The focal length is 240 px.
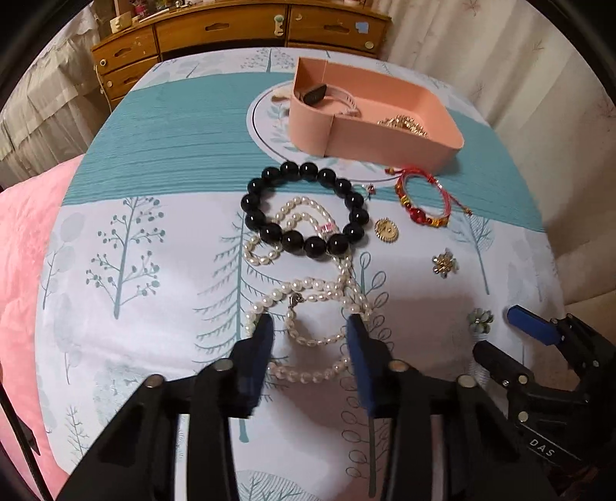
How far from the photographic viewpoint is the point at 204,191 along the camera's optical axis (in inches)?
6.88

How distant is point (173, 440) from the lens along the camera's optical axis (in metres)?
0.05

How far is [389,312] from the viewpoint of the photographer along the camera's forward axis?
6.20 inches

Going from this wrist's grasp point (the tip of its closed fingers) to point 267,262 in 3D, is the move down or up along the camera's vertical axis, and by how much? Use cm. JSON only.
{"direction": "up", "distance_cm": 3.4}

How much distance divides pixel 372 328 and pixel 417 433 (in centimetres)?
10.8

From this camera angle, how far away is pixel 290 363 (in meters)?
0.14

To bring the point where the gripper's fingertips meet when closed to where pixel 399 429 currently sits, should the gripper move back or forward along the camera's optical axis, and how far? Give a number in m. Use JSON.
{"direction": "back", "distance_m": 0.082}

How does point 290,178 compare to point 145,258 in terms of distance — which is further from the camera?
point 290,178

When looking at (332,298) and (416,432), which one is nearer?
(416,432)

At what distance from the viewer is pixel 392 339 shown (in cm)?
15.1

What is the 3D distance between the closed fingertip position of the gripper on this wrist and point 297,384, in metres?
0.04

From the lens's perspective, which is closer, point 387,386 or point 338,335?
point 387,386

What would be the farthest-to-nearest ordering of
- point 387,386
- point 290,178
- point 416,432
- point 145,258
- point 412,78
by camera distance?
point 412,78 → point 290,178 → point 145,258 → point 387,386 → point 416,432

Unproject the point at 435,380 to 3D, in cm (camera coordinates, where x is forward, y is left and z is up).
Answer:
(7.0, -4.7, -4.4)

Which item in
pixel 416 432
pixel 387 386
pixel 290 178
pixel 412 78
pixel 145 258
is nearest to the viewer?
pixel 416 432

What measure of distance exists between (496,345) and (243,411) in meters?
0.22

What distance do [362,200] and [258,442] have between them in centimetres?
18.8

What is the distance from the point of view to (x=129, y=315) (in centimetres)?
13.4

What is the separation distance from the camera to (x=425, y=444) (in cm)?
4.1

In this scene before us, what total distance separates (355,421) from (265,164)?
8.26 inches

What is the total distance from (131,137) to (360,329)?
11.95 inches

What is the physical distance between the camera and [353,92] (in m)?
0.24

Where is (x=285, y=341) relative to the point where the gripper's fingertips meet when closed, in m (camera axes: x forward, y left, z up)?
(0.013, 0.013, -0.016)

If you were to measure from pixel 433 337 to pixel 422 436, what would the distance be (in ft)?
0.42

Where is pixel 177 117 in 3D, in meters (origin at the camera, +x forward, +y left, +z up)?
(0.207, 0.149, 0.167)

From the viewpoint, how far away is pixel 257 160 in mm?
191

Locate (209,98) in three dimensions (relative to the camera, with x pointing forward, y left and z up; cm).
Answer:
(22.4, 12.0, 20.2)
